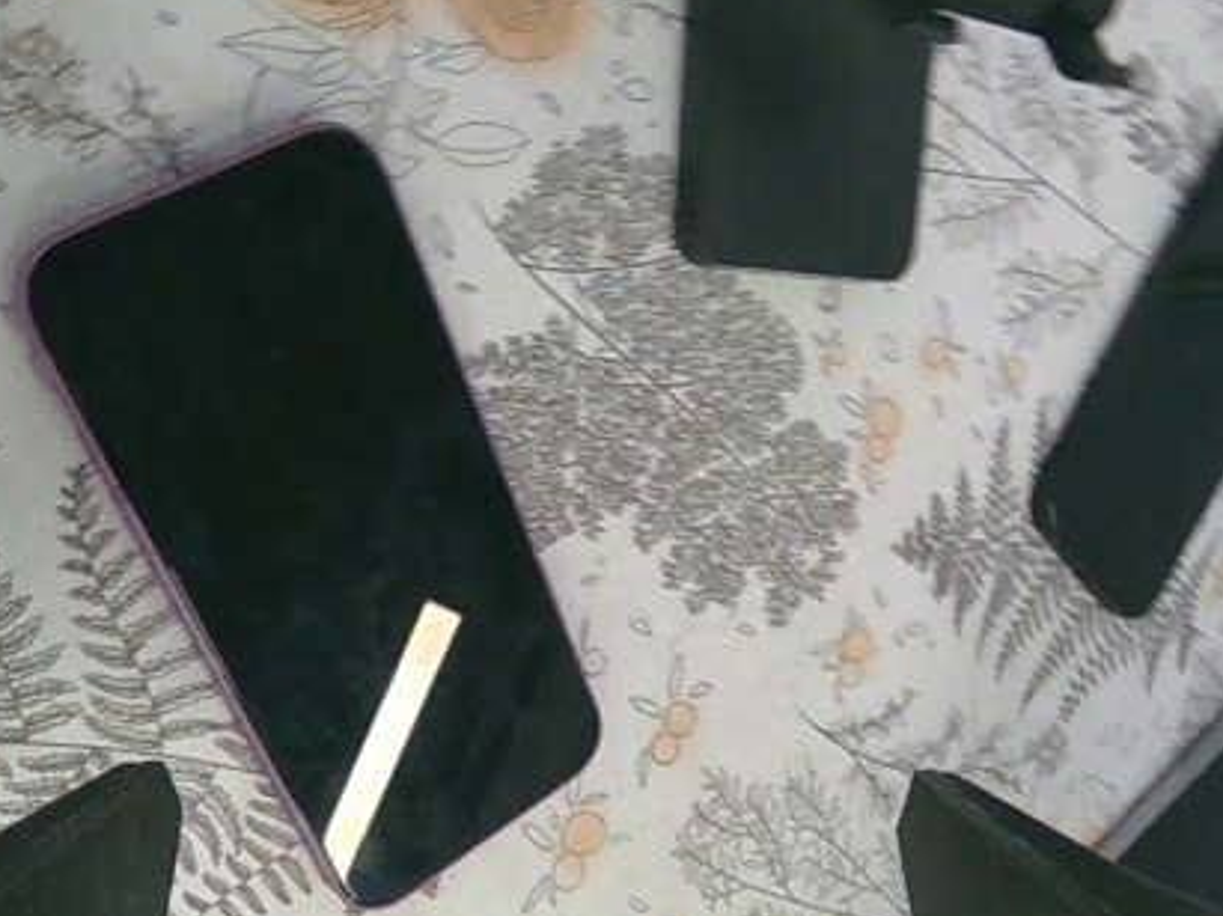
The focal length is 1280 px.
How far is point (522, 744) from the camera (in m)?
0.280
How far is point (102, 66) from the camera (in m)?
0.215
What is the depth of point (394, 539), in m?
0.253
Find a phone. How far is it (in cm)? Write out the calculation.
Pixel: (307, 492)
Opposite edges: (183, 188), (469, 848)
Apparent size = √((469 − 183)² + (848 − 188)²) = 719 px
Real size ≈ 14.3 cm
Depth = focal length × real size / apparent size = 1280 × 14.3 / 719 = 25.5 cm
